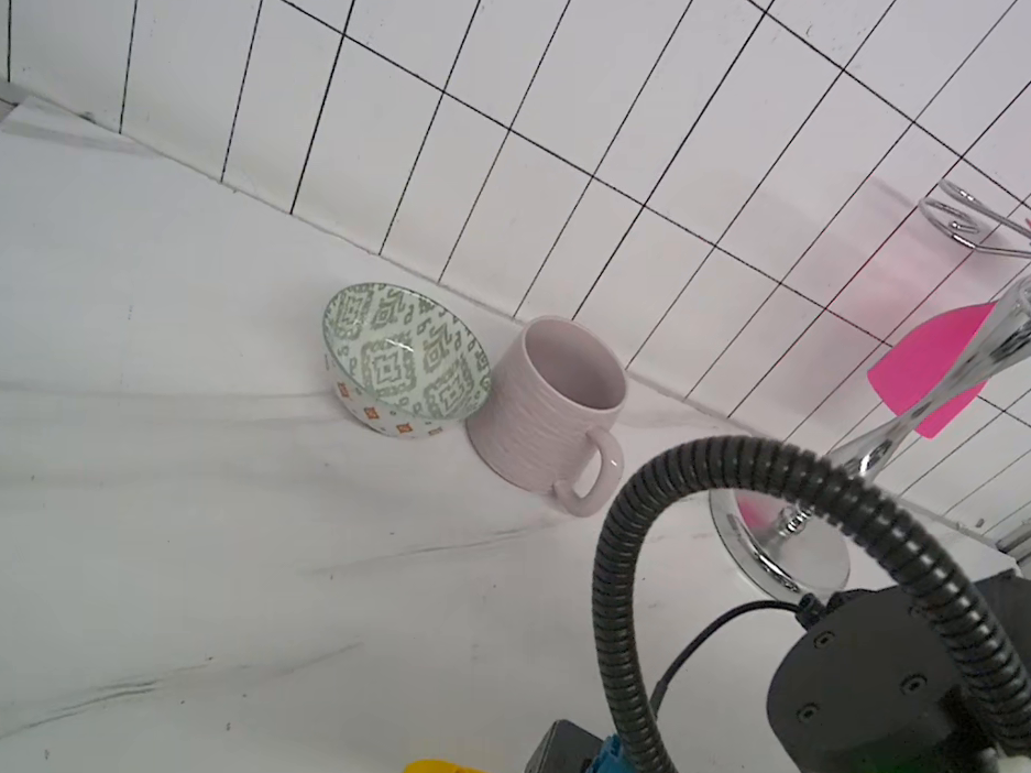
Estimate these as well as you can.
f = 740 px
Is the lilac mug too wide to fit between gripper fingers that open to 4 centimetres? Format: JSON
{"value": true}
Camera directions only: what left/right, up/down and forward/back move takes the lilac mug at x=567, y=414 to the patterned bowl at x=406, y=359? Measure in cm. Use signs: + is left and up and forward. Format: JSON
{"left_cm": 11.3, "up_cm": 3.9, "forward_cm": 2.8}
